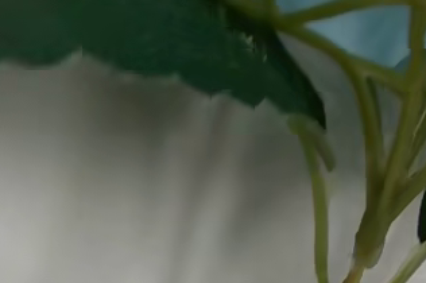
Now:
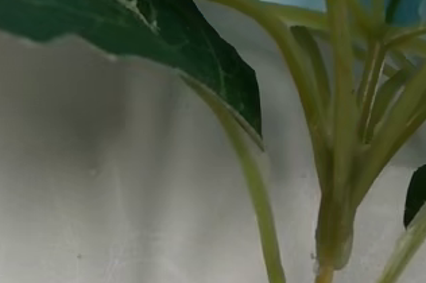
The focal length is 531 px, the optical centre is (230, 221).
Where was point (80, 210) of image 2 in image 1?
[136, 183]
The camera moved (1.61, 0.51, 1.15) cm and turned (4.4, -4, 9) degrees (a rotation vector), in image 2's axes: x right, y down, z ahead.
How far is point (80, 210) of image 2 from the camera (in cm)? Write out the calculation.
Same point in image 1: (136, 183)
Lens distortion: small
Without the rotation = (136, 183) rotated by (-4.4, 4, -9) degrees = (172, 236)
Parallax in x = 172 - 80 = 92 px
Pixels from centre = 172 - 230 = -58 px
Depth = (focal length * move right - pixels from centre * move ahead) / parallax = (531 * 1.61 - (-58) * 1.15) / 92 = (854.91 - (-66.7)) / 92 = 921.61 / 92 = 10.0 cm
